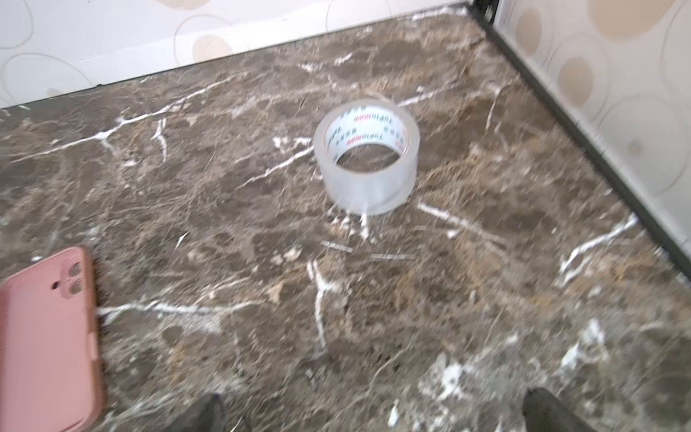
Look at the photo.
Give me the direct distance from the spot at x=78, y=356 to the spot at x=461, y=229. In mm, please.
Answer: approximately 325 mm
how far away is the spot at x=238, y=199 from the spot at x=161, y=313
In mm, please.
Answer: approximately 114 mm
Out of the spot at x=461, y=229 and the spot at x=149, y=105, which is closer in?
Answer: the spot at x=461, y=229
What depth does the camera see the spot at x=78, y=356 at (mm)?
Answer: approximately 258 mm
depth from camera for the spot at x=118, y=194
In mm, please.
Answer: approximately 347 mm
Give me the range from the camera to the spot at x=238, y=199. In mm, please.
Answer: approximately 321 mm
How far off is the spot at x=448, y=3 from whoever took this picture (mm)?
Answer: approximately 492 mm
